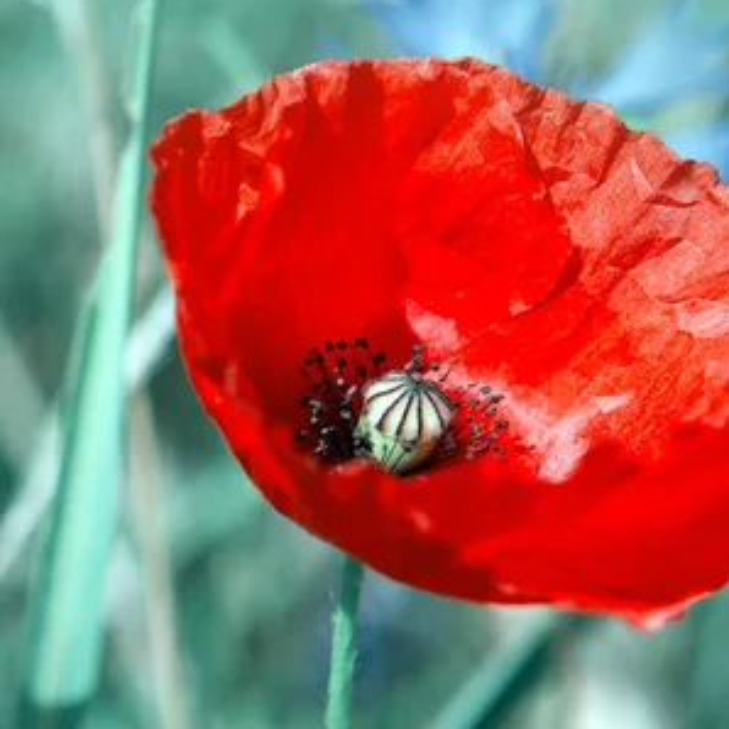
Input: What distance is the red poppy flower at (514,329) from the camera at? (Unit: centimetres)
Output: Roughly 27 cm
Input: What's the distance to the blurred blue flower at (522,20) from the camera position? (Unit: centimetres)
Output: Roughly 34 cm
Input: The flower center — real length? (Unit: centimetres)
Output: Roughly 2 cm
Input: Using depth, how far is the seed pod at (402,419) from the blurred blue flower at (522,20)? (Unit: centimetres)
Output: Roughly 10 cm
